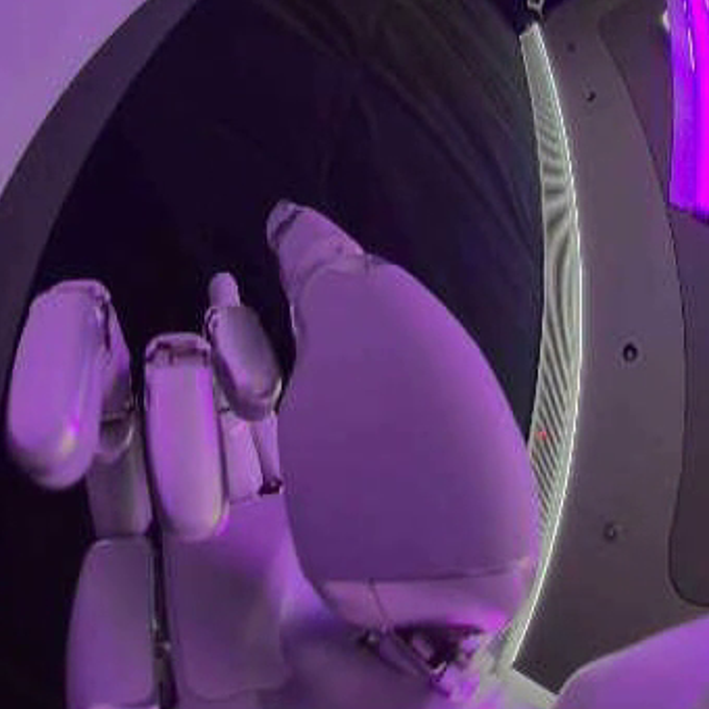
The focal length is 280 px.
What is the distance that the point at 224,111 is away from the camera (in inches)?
8.78

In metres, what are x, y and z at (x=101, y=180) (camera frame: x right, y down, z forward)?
(-0.228, -0.127, 0.165)

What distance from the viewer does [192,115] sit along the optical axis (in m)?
0.207

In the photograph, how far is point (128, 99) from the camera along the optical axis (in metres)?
0.168

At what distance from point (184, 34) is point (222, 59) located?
0.183 ft

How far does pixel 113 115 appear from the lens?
0.162m

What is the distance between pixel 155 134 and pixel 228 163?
80mm

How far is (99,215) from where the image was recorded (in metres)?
0.167

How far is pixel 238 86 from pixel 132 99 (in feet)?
0.382

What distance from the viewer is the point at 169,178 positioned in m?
0.201

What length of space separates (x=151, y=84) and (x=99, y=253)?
0.511 feet

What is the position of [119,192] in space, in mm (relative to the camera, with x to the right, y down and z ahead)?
(-209, -117, 176)

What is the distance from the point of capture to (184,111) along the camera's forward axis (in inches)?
7.94

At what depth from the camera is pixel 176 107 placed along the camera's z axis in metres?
0.196

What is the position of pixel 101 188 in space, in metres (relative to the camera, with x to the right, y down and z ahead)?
(-0.226, -0.120, 0.165)

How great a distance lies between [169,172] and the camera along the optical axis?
20.0cm
